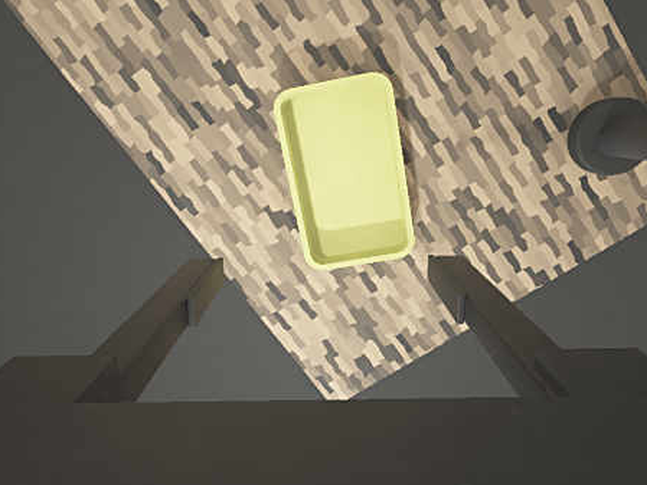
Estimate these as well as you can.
Is the robot's tool lined up with the tray at (x=346, y=170), allowing 0.05 meters of error? Answer yes or no.
yes
how far should the hand go to the side and up or down to be in front of the spot at pixel (x=350, y=32)
Give it in m.
right: 0.03 meters / up: 0.17 meters
Work out how far the gripper fingertips are from the spot at pixel (x=509, y=245). Give it in m.
about 0.39 meters
In gripper-forward terms, how far away is the tray at (x=346, y=170) from the tips in m?
about 0.31 meters
By how much should the gripper move forward to bring its tips level with the spot at pixel (x=350, y=32) in m?
about 0.31 meters
